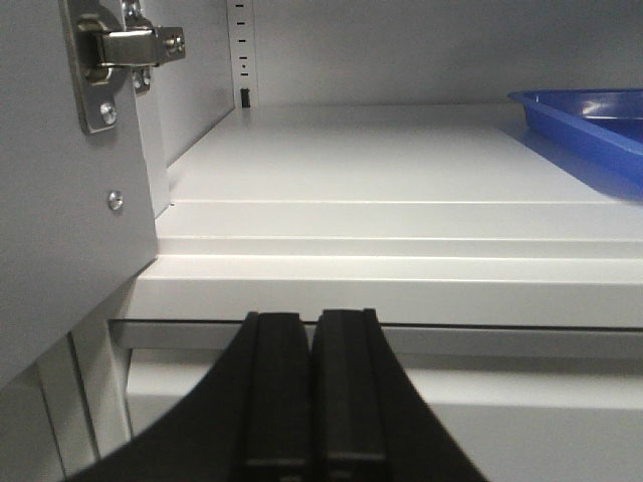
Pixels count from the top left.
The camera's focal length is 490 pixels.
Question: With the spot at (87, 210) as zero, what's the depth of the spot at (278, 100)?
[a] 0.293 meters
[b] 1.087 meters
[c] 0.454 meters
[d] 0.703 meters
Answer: c

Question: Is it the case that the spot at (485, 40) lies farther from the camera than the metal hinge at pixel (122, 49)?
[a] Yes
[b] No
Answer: a

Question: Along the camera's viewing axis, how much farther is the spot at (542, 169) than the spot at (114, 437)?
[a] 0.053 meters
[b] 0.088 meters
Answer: b

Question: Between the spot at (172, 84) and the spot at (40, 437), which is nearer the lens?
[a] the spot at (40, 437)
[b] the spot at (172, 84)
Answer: a

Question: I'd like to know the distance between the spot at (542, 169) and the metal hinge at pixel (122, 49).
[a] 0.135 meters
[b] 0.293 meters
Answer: b

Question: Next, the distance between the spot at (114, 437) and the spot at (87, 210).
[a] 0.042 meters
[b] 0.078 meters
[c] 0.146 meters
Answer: c

